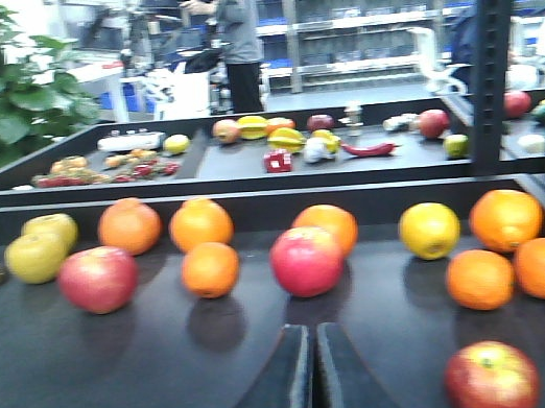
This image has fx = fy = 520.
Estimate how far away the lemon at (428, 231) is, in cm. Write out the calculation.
True size ≈ 8.8 cm
Endpoints: (399, 231), (459, 231)
Apparent size = 459 - 399 = 60 px
Depth = focal length * true size / apparent size = 520 * 8.8 / 60 = 76.3 cm
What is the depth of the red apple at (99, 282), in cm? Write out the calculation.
True size ≈ 8.9 cm
Endpoints: (89, 248), (109, 312)
Apparent size = sqrt((109 - 89)^2 + (312 - 248)^2) = 67 px
Depth = focal length * true size / apparent size = 520 * 8.9 / 67 = 69.1 cm
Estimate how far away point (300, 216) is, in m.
0.828
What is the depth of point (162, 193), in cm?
101.8
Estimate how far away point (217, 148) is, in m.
1.517
